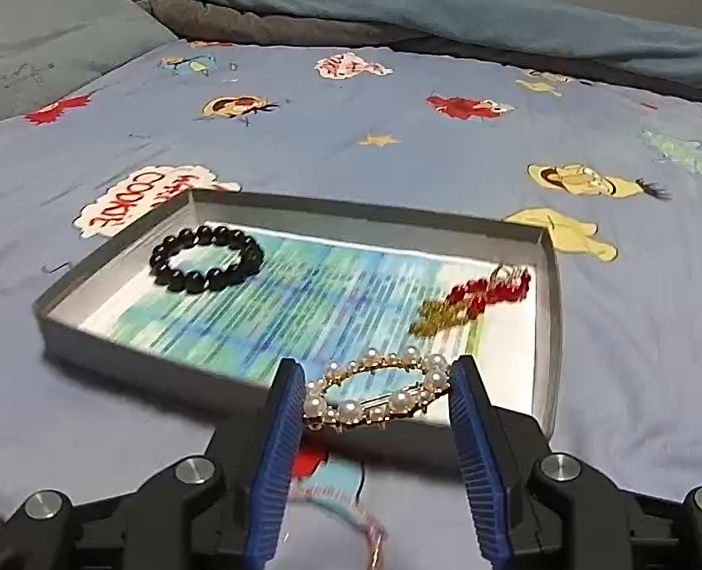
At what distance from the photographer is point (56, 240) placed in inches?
15.56

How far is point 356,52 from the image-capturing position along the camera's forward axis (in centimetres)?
102.2

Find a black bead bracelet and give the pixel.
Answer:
[206,258]

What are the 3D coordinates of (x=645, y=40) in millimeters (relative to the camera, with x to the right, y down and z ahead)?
(653, -534, 903)

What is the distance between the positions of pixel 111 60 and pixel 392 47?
628mm

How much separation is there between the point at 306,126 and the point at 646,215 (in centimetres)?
42.7

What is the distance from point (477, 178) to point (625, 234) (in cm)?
16.4

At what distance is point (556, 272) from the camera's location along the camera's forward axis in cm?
29.2

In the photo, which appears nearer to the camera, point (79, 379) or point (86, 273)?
point (79, 379)

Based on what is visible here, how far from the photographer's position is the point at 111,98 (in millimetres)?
737

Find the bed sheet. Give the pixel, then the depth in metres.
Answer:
(670, 370), 0.264 metres

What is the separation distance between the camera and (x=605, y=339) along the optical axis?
293 millimetres

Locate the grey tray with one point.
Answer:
[550,337]

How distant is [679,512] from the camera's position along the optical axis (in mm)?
64

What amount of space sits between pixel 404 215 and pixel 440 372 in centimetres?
24.8

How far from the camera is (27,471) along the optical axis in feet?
0.697

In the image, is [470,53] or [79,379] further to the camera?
[470,53]

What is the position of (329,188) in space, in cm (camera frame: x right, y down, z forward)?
(-2.1, -9.2, 48.4)

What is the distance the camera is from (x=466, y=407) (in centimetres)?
10.2

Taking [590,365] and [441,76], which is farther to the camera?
[441,76]

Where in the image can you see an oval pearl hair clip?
[375,391]
